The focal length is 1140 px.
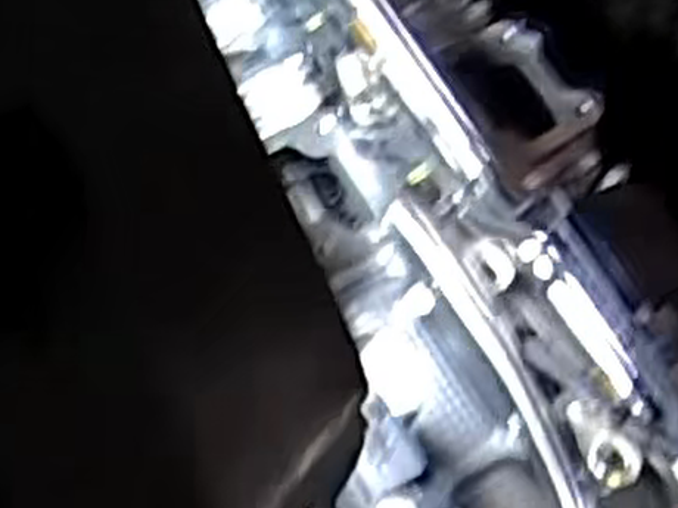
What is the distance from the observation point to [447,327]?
1.643 feet

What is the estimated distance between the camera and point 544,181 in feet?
1.775

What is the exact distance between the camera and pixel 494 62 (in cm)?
54.7

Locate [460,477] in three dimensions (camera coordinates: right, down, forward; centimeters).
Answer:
(4.9, 9.3, 48.8)

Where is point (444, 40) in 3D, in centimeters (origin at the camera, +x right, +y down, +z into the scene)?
(4.9, -10.4, 55.9)

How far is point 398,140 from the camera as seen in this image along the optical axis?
513 mm

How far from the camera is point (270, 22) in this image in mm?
546

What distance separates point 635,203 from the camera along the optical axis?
497 mm

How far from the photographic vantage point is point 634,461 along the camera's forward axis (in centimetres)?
46.8

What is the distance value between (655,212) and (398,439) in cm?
16.0

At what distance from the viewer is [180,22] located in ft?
1.019

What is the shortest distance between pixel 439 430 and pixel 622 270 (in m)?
0.101

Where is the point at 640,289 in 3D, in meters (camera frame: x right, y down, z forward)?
(0.122, 0.014, 0.489)

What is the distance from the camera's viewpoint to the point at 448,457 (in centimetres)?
49.2
